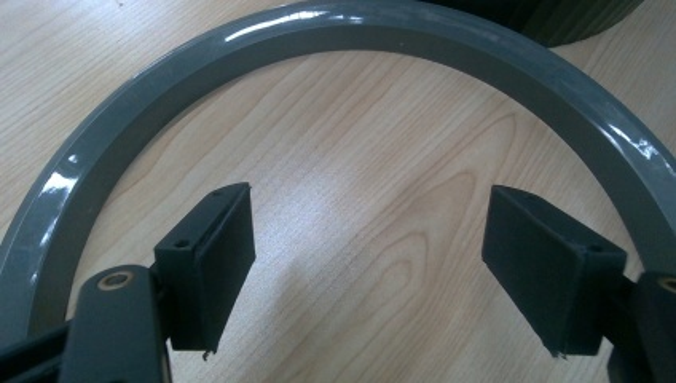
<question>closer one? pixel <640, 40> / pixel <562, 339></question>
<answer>pixel <562, 339></answer>
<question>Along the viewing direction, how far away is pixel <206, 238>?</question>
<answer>approx. 74mm</answer>
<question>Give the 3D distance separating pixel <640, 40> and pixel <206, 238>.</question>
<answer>approx. 238mm</answer>
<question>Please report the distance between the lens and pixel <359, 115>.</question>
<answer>approx. 166mm</answer>
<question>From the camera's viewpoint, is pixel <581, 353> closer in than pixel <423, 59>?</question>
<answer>yes</answer>
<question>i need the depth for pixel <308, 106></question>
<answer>approx. 169mm</answer>
